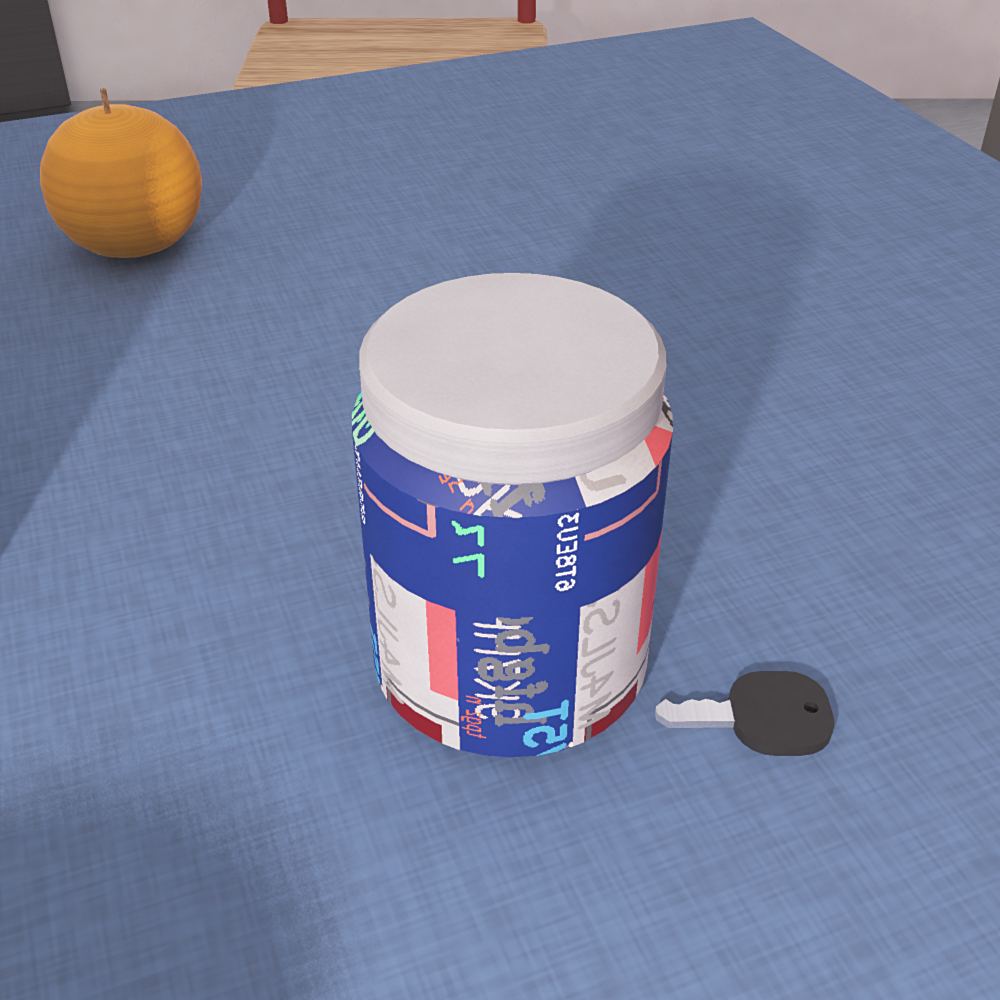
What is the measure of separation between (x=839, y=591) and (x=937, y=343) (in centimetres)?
15.9

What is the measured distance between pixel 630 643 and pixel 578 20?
265.4cm

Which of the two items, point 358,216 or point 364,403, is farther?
point 358,216

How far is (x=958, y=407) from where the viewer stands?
1.483 feet

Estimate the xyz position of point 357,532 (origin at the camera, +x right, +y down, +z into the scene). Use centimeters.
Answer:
(-4.6, 1.1, 39.7)

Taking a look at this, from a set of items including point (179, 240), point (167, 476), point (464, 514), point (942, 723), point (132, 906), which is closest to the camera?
point (464, 514)

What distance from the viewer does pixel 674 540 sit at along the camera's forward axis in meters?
0.394

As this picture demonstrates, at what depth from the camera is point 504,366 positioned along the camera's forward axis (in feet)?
0.908

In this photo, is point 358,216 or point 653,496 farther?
point 358,216

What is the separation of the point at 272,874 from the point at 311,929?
0.061 feet

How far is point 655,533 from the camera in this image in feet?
0.982

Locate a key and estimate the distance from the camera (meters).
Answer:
(763, 713), 0.333 meters

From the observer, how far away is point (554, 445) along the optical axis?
26.0cm

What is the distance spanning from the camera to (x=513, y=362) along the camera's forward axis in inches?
10.95

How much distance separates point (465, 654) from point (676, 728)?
0.237 feet

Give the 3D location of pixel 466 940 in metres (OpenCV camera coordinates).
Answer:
(-0.008, 0.103, 0.285)

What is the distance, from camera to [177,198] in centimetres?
51.5

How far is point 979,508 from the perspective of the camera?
407mm
